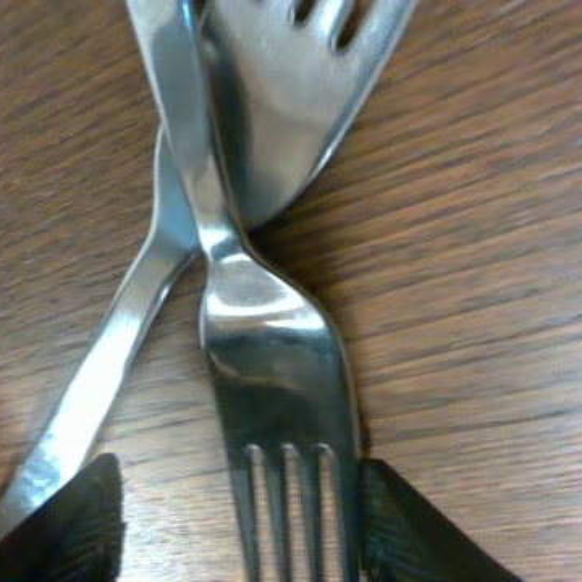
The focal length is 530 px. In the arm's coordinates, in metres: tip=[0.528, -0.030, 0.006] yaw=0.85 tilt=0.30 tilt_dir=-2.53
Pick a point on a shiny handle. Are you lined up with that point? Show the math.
Shiny handle: at (59, 453)
Going straight down, the gripper lands at: (246, 456)
Offset right in the picture ≈ -0.047 m
Offset up in the picture ≈ -0.013 m
Picture right, in the arm's axes = (cos(yaw), sin(yaw)) = (cos(0.85), sin(0.85)) = (0.660, 0.751)
Picture up, in the arm's axes = (-sin(yaw), cos(yaw)) = (-0.751, 0.660)
Move = offset right * picture right + offset up * picture up = -0.047 * (0.660, 0.751) + (-0.013) * (-0.751, 0.660) = (-0.021, -0.044) m
Target = tip + move = (0.528, -0.030) + (-0.021, -0.044) = (0.507, -0.074) m
Distance to move = sqrt((-0.021)^2 + (-0.044)^2) = 0.049 m
Lined up (within 0.02 m)? 0.049 >= 0.02, so no
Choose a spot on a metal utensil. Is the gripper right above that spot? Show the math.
Metal utensil: at (290, 112)
Going straight down, the gripper lands at: (246, 456)
Offset right in the picture ≈ 0.006 m
Offset up in the picture ≈ 0.063 m
Picture right, in the arm's axes = (cos(yaw), sin(yaw)) = (cos(0.85), sin(0.85)) = (0.660, 0.751)
Picture up, in the arm's axes = (-sin(yaw), cos(yaw)) = (-0.751, 0.660)
Move = offset right * picture right + offset up * picture up = 0.006 * (0.660, 0.751) + 0.063 * (-0.751, 0.660) = (-0.043, 0.046) m
Target = tip + move = (0.528, -0.030) + (-0.043, 0.046) = (0.485, 0.016) m
Distance to move = sqrt((-0.043)^2 + 0.046^2) = 0.063 m
Lined up (within 0.02 m)? 0.063 >= 0.02, so no
